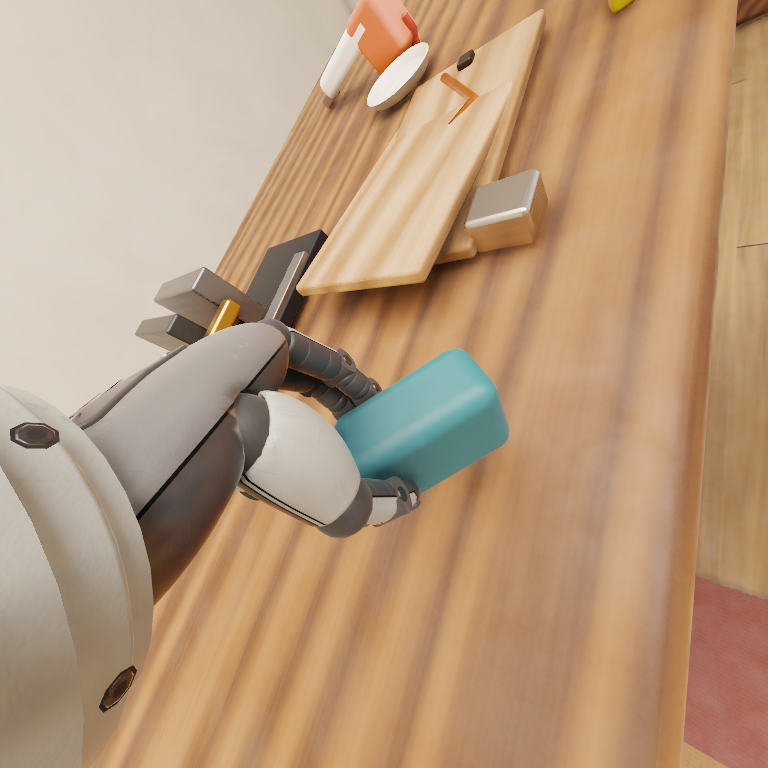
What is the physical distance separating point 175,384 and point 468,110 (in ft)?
1.319

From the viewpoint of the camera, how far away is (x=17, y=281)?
104.6cm

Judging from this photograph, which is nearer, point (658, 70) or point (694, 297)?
point (694, 297)

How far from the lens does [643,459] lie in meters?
0.157

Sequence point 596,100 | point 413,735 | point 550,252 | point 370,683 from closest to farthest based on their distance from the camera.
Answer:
point 413,735 → point 370,683 → point 550,252 → point 596,100

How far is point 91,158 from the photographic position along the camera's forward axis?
1.152 metres

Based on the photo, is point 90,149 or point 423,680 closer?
point 423,680

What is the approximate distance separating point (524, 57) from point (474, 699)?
1.632ft

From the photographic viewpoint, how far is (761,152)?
2.921 feet

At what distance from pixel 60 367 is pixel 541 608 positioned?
1.549 metres

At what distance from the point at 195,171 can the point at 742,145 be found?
6.173ft

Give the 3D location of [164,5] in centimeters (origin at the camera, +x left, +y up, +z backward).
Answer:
(84.8, 146.3, -127.2)

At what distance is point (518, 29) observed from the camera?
1.118 feet

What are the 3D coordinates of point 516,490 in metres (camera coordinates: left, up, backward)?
(-0.075, -0.060, -0.185)

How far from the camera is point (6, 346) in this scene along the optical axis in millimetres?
1039

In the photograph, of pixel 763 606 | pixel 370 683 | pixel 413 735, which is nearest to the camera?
pixel 413 735

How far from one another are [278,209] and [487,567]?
0.683m

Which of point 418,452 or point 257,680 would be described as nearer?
point 418,452

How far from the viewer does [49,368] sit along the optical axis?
1.115 metres

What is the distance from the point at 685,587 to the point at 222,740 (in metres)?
0.307

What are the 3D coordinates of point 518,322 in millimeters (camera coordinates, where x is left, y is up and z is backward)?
(-93, 42, -227)

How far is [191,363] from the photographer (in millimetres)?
73

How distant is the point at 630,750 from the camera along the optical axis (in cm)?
12.5
